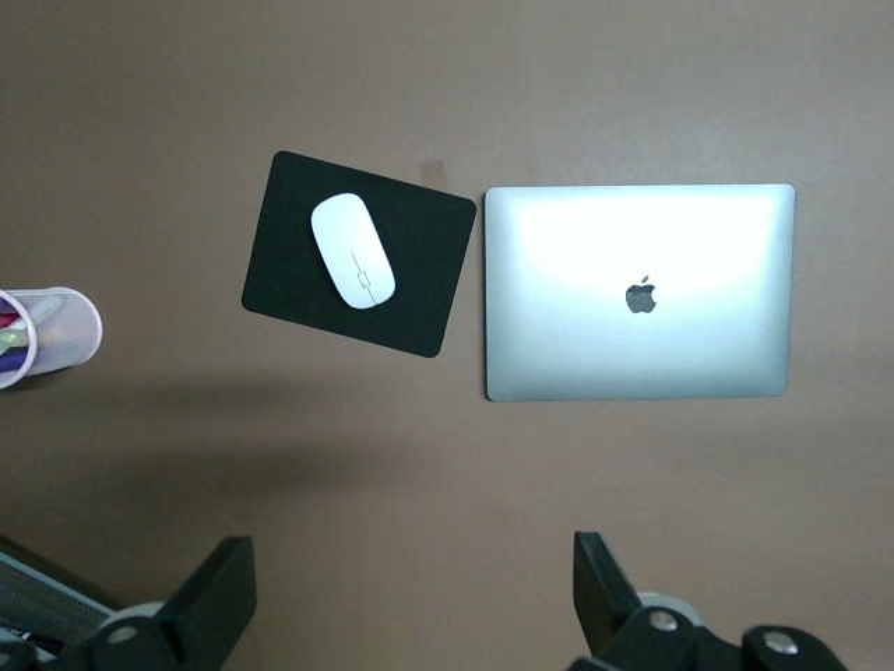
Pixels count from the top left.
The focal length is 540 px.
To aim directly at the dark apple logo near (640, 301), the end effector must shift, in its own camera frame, up.
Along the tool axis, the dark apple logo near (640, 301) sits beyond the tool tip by 379 mm.
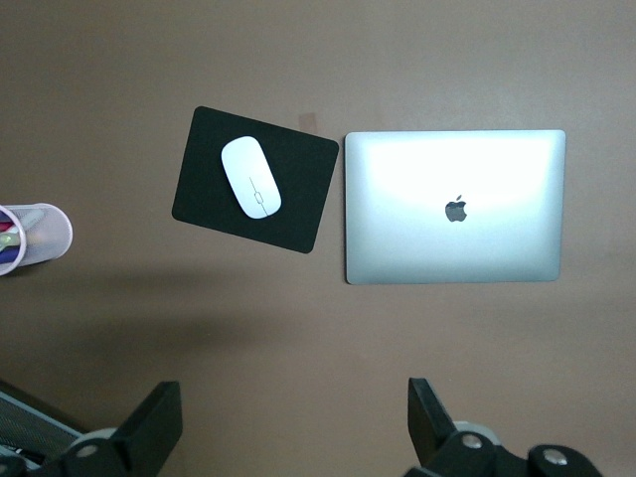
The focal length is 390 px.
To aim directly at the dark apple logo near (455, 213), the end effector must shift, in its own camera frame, up.
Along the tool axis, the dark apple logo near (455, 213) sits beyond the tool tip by 379 mm.
